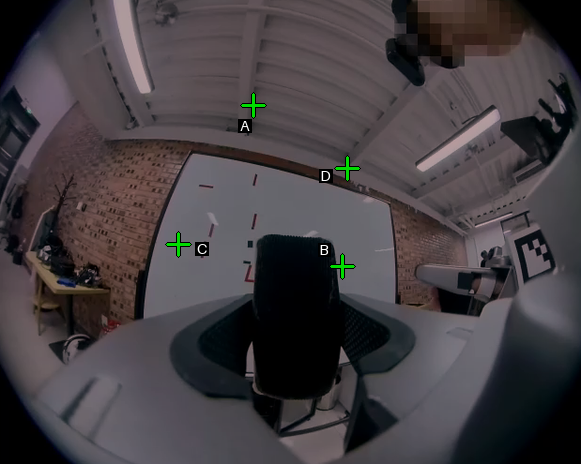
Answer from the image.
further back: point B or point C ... Point B.
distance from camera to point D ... 179.5 cm.
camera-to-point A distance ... 127.4 cm.
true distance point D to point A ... 145.5 cm.
